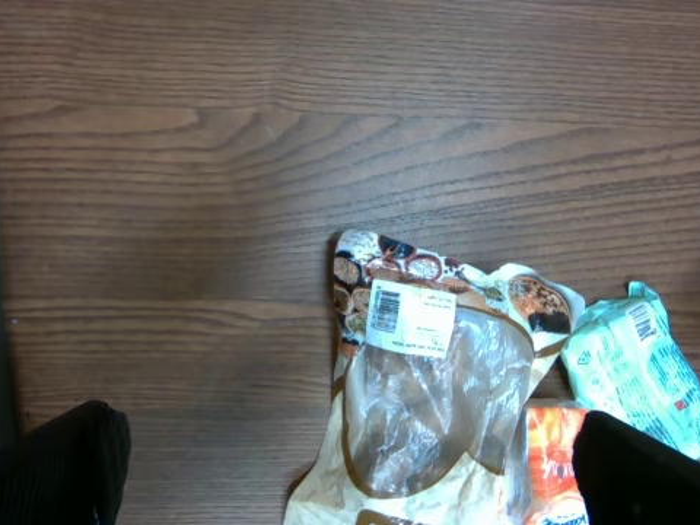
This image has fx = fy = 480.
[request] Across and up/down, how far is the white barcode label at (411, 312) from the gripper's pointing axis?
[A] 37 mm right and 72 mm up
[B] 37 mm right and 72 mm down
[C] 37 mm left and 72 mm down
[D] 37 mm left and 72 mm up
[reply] B
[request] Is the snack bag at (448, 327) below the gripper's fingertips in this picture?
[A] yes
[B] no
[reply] B
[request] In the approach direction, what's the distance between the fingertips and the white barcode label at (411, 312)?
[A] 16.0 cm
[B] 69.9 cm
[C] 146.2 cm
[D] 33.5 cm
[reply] A
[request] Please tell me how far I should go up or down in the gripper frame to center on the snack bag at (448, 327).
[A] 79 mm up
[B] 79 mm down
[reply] B
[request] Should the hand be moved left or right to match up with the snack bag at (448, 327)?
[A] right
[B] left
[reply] A
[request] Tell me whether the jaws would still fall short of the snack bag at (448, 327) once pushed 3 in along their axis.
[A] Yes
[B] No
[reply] A
